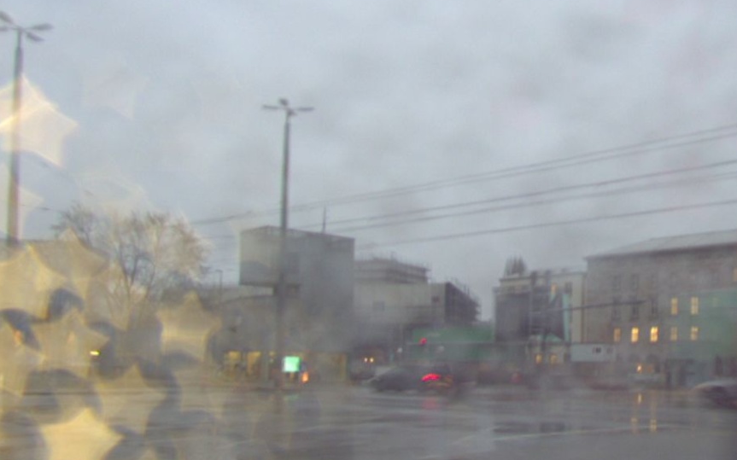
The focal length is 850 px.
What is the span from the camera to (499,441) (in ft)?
47.2

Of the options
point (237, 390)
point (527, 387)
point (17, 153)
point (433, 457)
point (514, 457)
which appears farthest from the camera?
point (527, 387)

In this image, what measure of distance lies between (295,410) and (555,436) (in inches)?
1010

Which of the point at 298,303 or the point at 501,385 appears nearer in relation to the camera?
the point at 501,385

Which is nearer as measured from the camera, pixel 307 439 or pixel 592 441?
pixel 592 441

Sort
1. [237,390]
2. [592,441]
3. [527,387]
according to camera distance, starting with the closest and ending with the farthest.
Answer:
[592,441]
[237,390]
[527,387]

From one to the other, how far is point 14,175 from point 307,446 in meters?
16.3

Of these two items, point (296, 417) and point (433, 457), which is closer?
point (433, 457)

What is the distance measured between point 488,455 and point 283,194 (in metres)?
35.0

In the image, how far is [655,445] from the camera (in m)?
12.0

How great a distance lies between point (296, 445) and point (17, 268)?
44.1 ft

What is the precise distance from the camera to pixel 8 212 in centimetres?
3656

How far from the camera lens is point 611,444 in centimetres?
1249

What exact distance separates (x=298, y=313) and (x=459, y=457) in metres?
68.6

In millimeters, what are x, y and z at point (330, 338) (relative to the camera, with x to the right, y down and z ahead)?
(-3478, 9882, 80815)

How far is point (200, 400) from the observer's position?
36841mm

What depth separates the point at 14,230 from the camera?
120 ft

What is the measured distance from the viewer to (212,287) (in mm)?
48452

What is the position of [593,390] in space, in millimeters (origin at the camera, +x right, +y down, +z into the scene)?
(16928, 11678, 62096)

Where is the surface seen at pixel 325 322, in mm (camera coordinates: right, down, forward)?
(-3862, 8387, 80696)

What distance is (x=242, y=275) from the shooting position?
80.6 metres

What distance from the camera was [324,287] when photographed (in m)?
81.0

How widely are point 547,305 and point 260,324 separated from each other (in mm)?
31716
